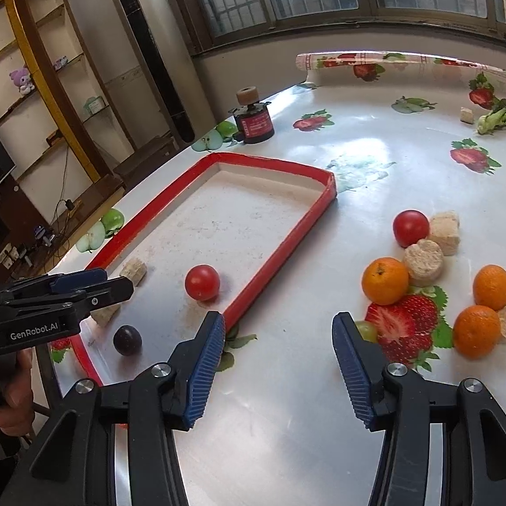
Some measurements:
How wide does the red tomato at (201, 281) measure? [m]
0.031 m.
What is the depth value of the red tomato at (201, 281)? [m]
0.220 m.
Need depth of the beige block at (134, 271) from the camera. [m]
0.262 m.
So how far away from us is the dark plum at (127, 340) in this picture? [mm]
203 mm.
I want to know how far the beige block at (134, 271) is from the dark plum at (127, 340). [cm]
8.4 cm.
